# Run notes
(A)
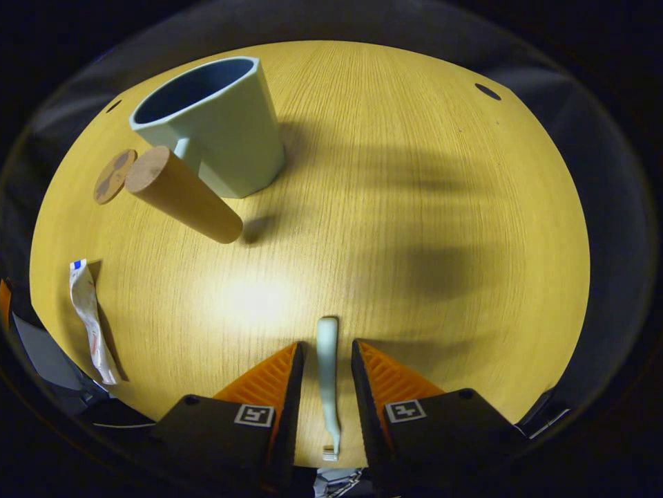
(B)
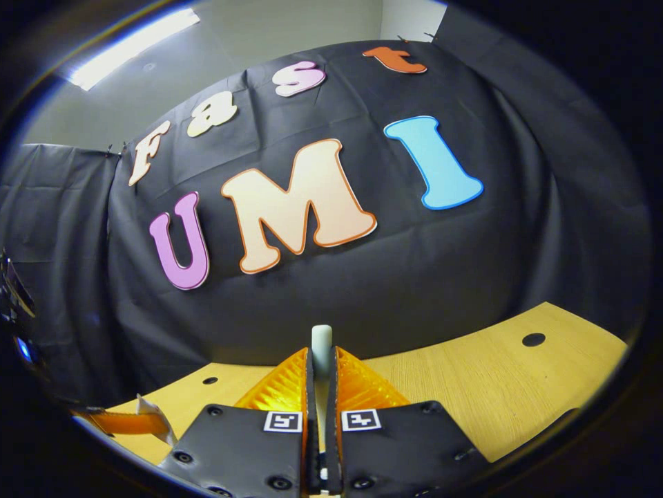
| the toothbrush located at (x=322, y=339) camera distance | 133 mm |
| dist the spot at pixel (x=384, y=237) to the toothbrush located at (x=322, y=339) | 403 mm |
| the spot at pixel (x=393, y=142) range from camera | 499 mm |
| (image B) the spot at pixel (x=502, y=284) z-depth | 437 mm |
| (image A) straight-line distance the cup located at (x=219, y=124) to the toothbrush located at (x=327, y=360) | 165 mm |
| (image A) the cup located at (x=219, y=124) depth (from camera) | 79 mm |
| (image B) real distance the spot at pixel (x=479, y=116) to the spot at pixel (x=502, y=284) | 541 mm |
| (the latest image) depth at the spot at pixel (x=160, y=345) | 556 mm |
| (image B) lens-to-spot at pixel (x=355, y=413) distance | 60 mm |
